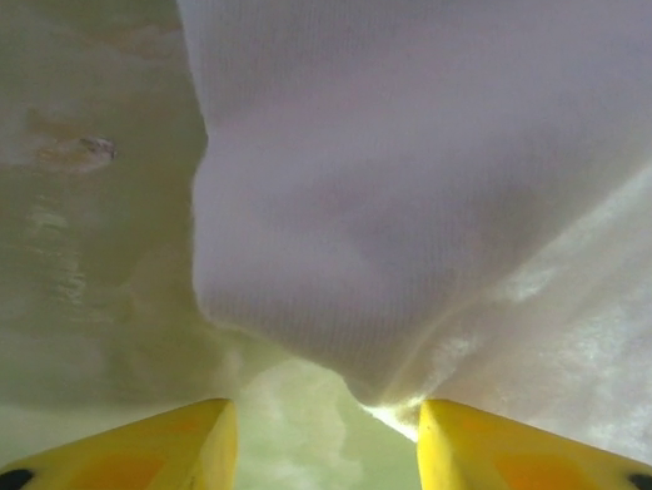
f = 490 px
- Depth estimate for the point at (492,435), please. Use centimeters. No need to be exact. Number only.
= 8
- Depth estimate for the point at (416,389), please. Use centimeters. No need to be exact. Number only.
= 10
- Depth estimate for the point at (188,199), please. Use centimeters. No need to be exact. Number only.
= 8
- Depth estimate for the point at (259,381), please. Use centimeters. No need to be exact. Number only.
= 10
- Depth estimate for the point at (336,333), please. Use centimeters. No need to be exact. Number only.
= 8
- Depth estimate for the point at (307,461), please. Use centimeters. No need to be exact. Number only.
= 11
